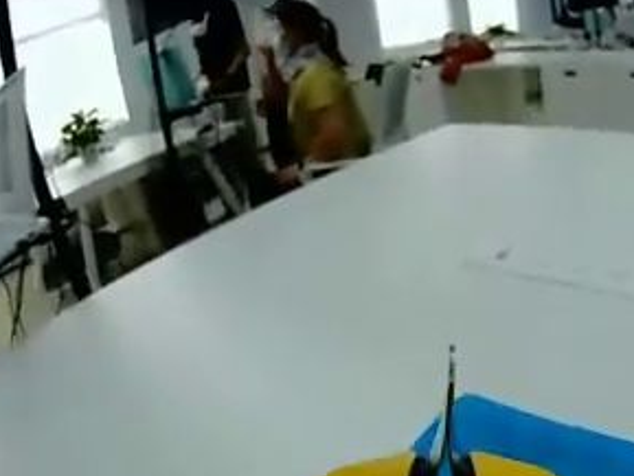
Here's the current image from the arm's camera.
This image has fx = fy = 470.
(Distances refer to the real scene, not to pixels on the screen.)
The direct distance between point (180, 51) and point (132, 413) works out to 1.556 metres.
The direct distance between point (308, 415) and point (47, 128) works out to 4.390 metres.
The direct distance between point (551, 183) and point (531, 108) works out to 3.359 metres.
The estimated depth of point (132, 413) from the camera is 0.381 metres.
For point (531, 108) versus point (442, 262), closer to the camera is point (442, 262).
